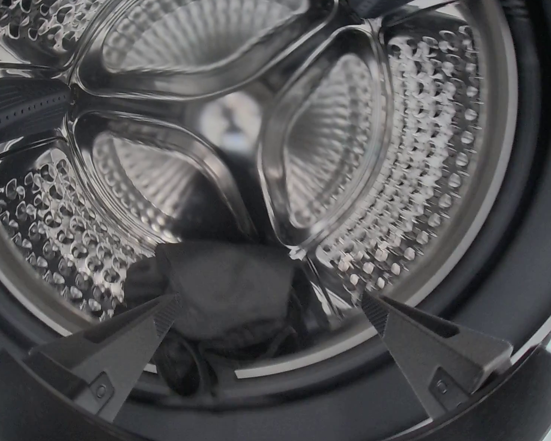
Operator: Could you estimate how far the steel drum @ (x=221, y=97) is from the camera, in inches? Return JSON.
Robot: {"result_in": 7.6}
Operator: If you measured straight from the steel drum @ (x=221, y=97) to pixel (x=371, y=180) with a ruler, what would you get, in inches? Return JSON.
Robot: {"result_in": 10.0}
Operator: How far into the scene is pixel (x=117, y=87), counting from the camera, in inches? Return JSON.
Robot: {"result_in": 6.4}
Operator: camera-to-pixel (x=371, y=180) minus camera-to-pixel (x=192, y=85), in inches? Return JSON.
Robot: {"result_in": 4.4}
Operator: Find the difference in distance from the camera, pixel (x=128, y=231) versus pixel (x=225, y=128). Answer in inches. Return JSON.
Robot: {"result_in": 1.9}
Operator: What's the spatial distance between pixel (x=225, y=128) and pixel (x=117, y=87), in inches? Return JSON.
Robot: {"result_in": 6.2}
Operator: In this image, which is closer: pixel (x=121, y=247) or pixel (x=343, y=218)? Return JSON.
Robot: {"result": "pixel (x=121, y=247)"}
